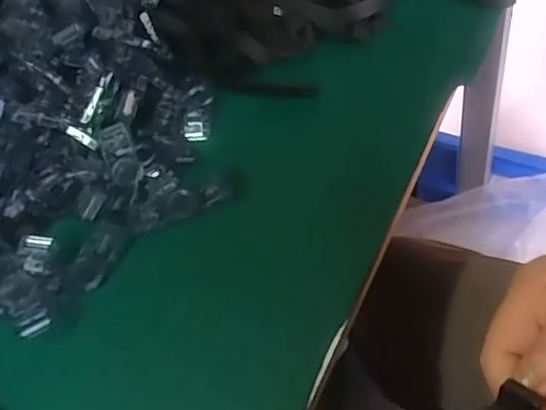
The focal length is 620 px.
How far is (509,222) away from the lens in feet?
2.873

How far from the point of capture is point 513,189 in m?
0.838

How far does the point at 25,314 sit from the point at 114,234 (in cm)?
5.9

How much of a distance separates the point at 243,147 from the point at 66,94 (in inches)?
4.60

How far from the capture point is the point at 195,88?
0.434m

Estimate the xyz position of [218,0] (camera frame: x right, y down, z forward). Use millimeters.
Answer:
(-40, -153, 459)

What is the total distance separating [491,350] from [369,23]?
266 millimetres

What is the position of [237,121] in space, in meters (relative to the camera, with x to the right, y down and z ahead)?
(-0.023, -0.059, 0.436)

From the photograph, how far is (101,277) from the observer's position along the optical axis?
0.373 meters

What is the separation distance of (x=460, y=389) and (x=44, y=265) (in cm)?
30.3

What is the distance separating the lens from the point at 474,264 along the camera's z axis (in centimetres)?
49.5

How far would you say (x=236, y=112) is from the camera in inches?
17.10

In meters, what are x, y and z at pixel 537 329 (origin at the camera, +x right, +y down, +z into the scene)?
(0.109, 0.052, 0.250)

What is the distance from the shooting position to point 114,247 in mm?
376

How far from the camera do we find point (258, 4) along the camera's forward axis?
0.453m

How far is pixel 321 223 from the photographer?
18.42 inches
